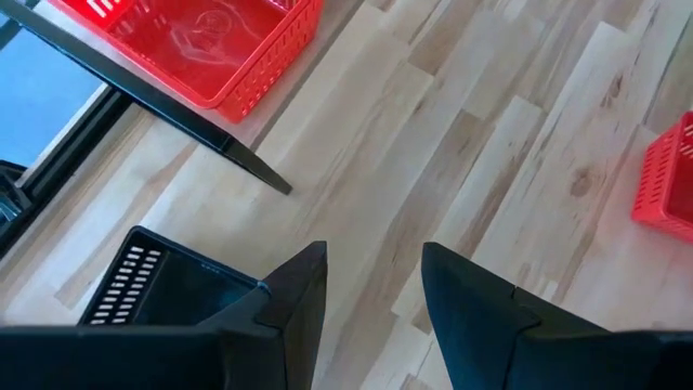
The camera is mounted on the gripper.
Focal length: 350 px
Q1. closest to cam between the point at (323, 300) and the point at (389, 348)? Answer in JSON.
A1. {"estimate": "point at (323, 300)"}

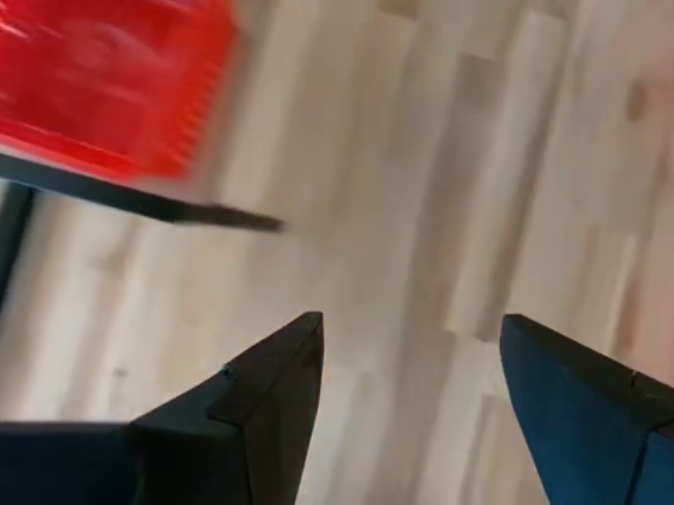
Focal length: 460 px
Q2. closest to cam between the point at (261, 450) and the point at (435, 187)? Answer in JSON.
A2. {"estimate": "point at (261, 450)"}

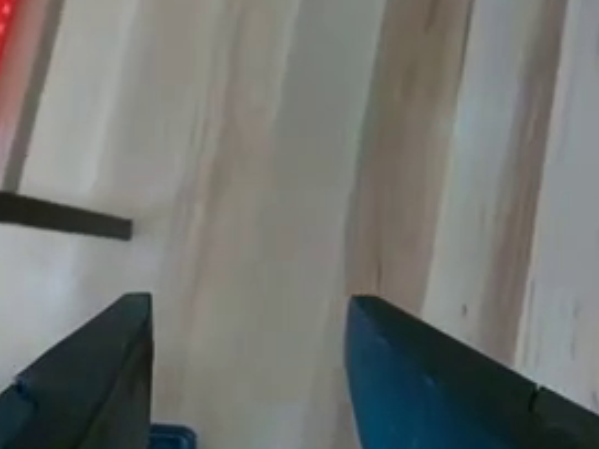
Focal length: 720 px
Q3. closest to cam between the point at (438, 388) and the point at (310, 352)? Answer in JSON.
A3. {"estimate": "point at (438, 388)"}

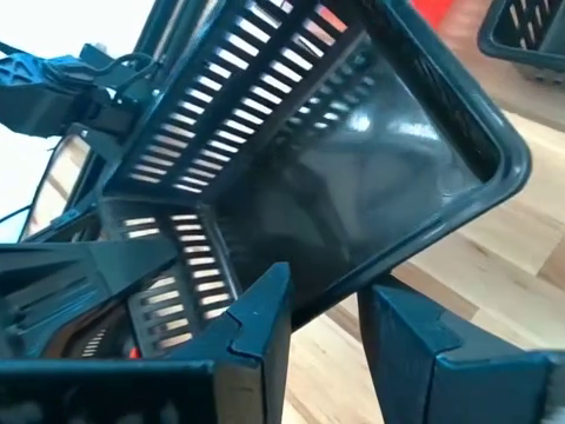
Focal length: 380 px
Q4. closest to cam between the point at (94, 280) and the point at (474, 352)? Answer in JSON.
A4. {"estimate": "point at (474, 352)"}

